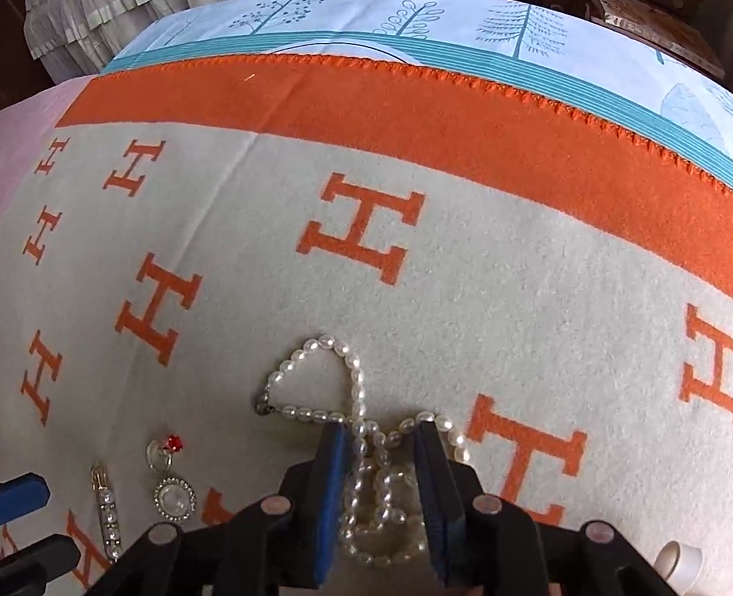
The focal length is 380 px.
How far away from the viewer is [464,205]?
153 mm

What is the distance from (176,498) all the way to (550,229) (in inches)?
7.65

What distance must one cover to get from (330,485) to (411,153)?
0.476 ft

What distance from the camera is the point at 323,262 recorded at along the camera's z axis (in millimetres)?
154

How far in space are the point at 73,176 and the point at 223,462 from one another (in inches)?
10.41

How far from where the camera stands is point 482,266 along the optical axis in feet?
0.466

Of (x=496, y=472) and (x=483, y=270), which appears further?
(x=483, y=270)

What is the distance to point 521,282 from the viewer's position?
0.137 metres

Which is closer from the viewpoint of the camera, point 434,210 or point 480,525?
point 480,525

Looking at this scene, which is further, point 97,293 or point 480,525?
point 97,293

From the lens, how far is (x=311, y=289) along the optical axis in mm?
150

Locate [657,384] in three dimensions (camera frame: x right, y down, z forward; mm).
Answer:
(115, 31, 113)

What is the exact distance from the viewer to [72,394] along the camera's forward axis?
0.154m

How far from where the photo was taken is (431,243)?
0.149 metres

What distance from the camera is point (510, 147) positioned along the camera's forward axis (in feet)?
0.532

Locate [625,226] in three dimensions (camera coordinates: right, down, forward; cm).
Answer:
(11.6, -3.5, 13.9)

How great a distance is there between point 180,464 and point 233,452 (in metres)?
0.028

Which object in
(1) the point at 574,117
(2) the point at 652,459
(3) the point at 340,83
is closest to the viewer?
(2) the point at 652,459

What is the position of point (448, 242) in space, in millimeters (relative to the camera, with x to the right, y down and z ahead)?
(33, -23, 148)

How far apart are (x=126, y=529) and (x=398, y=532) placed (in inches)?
5.03

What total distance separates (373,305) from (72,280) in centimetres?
19.1

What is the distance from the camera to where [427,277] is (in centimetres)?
14.4

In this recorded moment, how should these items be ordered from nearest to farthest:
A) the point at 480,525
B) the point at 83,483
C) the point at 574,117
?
the point at 480,525 < the point at 83,483 < the point at 574,117
